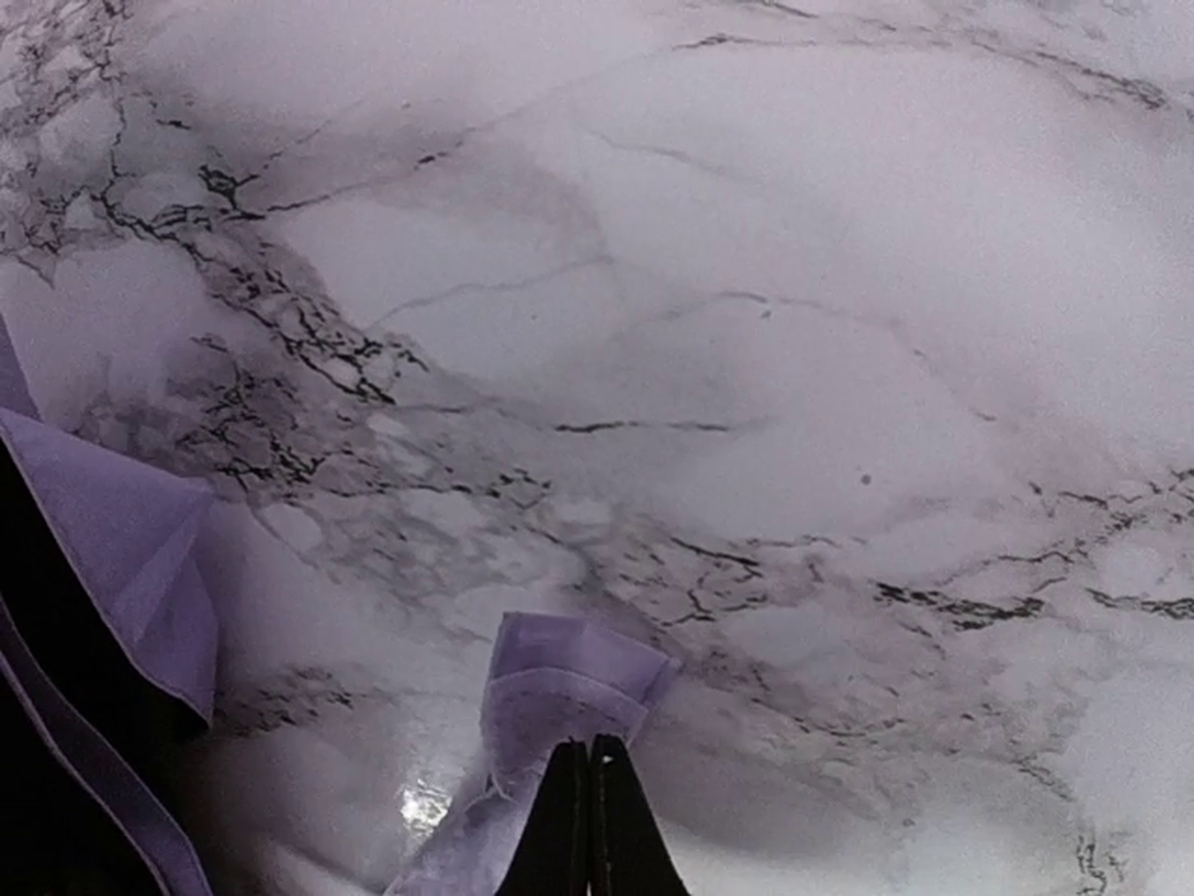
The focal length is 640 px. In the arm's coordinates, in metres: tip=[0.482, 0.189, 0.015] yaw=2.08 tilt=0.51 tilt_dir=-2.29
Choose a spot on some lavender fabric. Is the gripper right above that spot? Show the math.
Lavender fabric: pixel (569, 680)
Where the gripper would land: (593, 759)
Offset right in the image ≈ -0.003 m
Offset up in the image ≈ 0.014 m
Image right, in the arm's axes = (cos(yaw), sin(yaw)) = (cos(2.08), sin(2.08)) = (-0.487, 0.873)
Image up, in the arm's axes = (-sin(yaw), cos(yaw)) = (-0.873, -0.487)
Move = offset right × image right + offset up × image up = -0.003 × (-0.487, 0.873) + 0.014 × (-0.873, -0.487) = (-0.011, -0.009) m
Target = tip + move = (0.482, 0.189) + (-0.011, -0.009) = (0.471, 0.180) m
Length of the move = √((-0.011)² + (-0.009)²) = 0.014 m
Lined up (within 0.02 m)? 0.014 < 0.02, so yes
